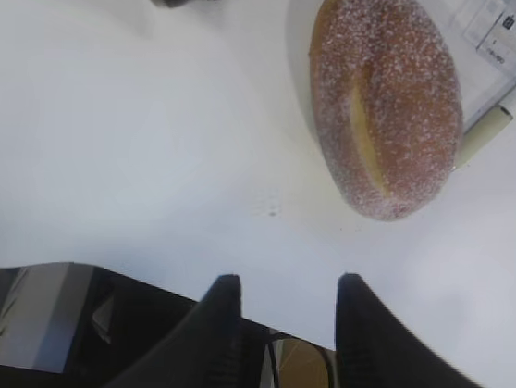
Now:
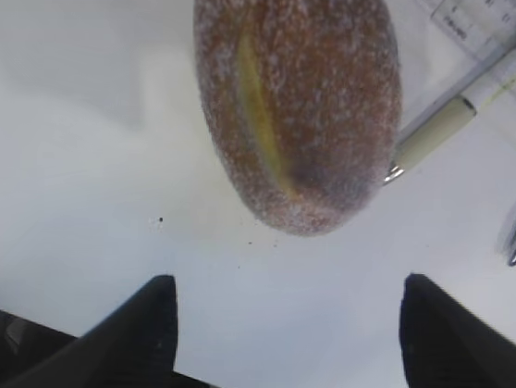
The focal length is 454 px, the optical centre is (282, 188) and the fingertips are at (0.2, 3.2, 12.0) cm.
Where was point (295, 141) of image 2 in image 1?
[392, 156]
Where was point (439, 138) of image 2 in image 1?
[484, 139]
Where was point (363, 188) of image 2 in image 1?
[436, 184]
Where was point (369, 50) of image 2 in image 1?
[443, 91]
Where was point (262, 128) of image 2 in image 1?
[368, 148]
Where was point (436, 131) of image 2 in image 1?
[482, 133]
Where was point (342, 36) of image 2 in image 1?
[425, 84]
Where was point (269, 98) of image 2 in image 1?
[373, 128]
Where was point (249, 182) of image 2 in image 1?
[357, 186]
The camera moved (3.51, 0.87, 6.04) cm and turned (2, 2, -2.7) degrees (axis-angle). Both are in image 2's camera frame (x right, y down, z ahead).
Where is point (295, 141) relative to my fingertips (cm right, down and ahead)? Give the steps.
In image 1: (392, 156)
Lens distortion: small
With the camera's turn undone = (392, 156) rotated by (-2, -2, 2.7) degrees = (376, 177)
Parallax in x = 376 - 295 = 81 px
Pixels from centre = 376 - 282 = 94 px
Depth = (focal length * move right - pixels from centre * move ahead) / parallax = (454 * 3.51 - 94 * 6.04) / 81 = (1593.54 - 567.76) / 81 = 1025.78 / 81 = 12.7 cm
Right of the camera = (x - centre x) * depth / focal length = (295 - 282) * 12.7 / 454 = 0.4 cm
Down from the camera = (y - centre y) * depth / focal length = (141 - 188) * 12.7 / 454 = -1.3 cm
From the fingertips = (right, down, depth) - fingertips = (0.4, -1.3, 12.7) - (0.2, 3.2, 12.0) = (0.2, -4.5, 0.7) cm
Would closing now pinch that exact spot? no
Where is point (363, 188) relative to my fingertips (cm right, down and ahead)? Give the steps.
In image 1: (436, 184)
Lens distortion: small
With the camera's turn undone = (436, 184) rotated by (-2, -2, 2.7) degrees = (418, 207)
Parallax in x = 418 - 363 = 55 px
Pixels from centre = 418 - 282 = 136 px
Depth = (focal length * move right - pixels from centre * move ahead) / parallax = (454 * 3.51 - 136 * 6.04) / 55 = (1593.54 - 821.44) / 55 = 772.1 / 55 = 14.0 cm
Right of the camera = (x - centre x) * depth / focal length = (363 - 282) * 14.0 / 454 = 2.5 cm
Down from the camera = (y - centre y) * depth / focal length = (188 - 188) * 14.0 / 454 = 0.0 cm
From the fingertips = (right, down, depth) - fingertips = (2.5, 0.0, 14.0) - (0.2, 3.2, 12.0) = (2.3, -3.2, 2.0) cm
Would closing now pinch that exact spot? no
